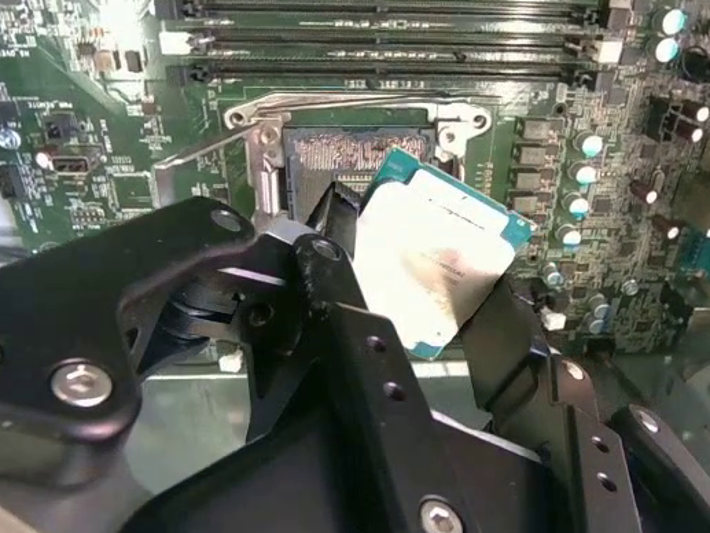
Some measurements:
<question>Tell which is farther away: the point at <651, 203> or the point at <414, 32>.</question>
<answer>The farther one is the point at <651, 203>.</answer>
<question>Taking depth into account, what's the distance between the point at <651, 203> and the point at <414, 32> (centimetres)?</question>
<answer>About 12.8 centimetres.</answer>
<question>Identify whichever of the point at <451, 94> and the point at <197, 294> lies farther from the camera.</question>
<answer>The point at <451, 94> is the farther one.</answer>
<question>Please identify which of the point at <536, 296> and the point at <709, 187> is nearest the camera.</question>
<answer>The point at <709, 187>, I think.</answer>
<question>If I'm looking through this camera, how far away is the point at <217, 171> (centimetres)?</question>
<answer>22.4 centimetres or so.</answer>
